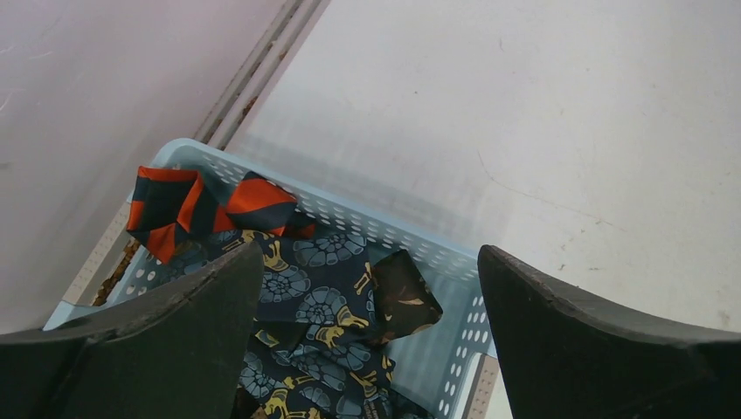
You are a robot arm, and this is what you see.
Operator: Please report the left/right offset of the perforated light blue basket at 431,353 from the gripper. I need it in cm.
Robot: Right by 5.4 cm.
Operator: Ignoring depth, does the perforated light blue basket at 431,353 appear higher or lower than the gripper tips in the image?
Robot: Lower.
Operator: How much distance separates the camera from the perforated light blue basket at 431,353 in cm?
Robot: ~33.1 cm.
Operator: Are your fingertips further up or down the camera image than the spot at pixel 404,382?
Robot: Up.
